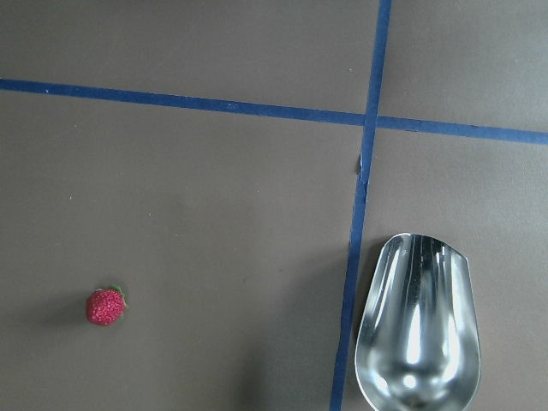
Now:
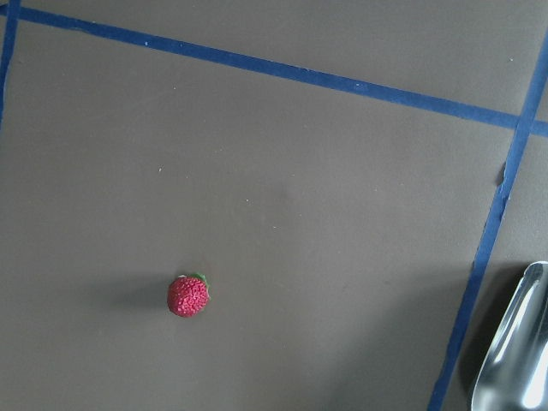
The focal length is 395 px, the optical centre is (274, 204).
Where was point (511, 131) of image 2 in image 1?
[360, 127]
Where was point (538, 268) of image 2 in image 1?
[397, 240]
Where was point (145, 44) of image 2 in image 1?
[46, 91]
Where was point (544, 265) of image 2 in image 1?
[403, 236]
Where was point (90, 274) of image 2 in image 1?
[17, 300]
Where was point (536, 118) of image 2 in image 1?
[378, 114]
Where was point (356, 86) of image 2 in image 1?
[228, 105]
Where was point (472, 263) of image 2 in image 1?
[348, 243]
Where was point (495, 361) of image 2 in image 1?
[375, 325]
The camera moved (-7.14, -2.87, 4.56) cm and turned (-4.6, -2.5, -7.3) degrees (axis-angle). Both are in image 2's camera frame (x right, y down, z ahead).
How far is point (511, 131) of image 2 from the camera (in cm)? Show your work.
Match in image 1: (360, 127)
Lens distortion: small
Corrected for the turn = (360, 127) rotated by (4.6, 2.5, 7.3) degrees = (391, 106)
Parallax in x = 391 - 511 = -120 px
Pixels from centre = 391 - 274 = 117 px
Depth = (focal length * move right - pixels from centre * move ahead) / parallax = (395 * (-7.14) - 117 * 4.56) / (-120) = (-2820.3 - 533.52) / (-120) = -3353.82 / (-120) = 27.9 cm
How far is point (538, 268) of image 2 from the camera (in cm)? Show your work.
Match in image 1: (397, 240)
Lens distortion: small
Corrected for the turn = (397, 240) rotated by (4.6, 2.5, 7.3) degrees = (412, 225)
Parallax in x = 412 - 538 = -126 px
Pixels from centre = 412 - 274 = 138 px
Depth = (focal length * move right - pixels from centre * move ahead) / parallax = (395 * (-7.14) - 138 * 4.56) / (-126) = (-2820.3 - 629.28) / (-126) = -3449.58 / (-126) = 27.4 cm
